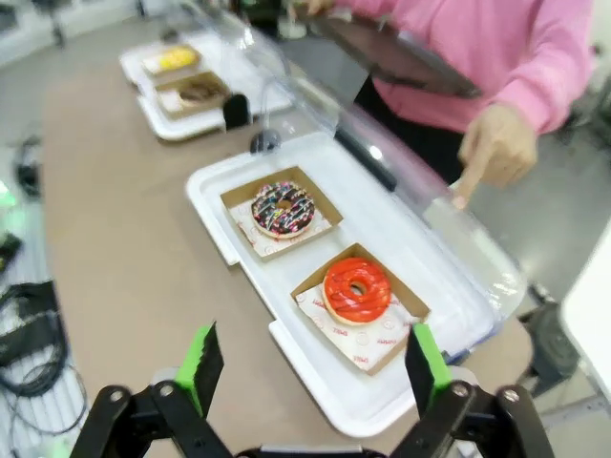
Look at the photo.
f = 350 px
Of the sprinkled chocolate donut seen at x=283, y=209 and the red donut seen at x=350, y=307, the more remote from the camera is the sprinkled chocolate donut.
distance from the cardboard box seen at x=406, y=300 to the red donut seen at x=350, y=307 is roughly 90 mm
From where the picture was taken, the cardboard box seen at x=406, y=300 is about 458 mm away.
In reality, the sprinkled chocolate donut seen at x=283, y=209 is 90 mm wide.
